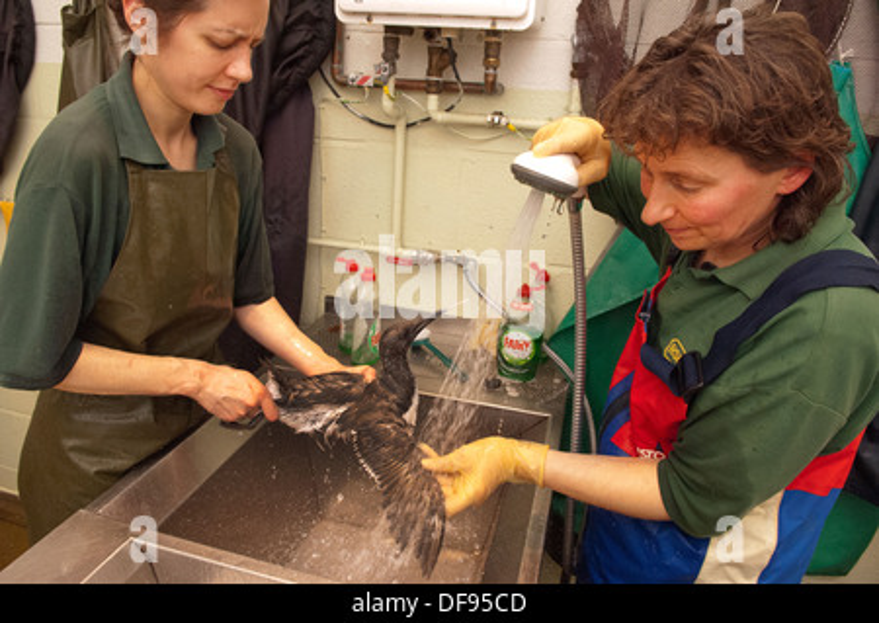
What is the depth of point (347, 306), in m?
1.88
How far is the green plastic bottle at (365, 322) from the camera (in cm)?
177.2
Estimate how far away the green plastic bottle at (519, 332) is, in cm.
161.1
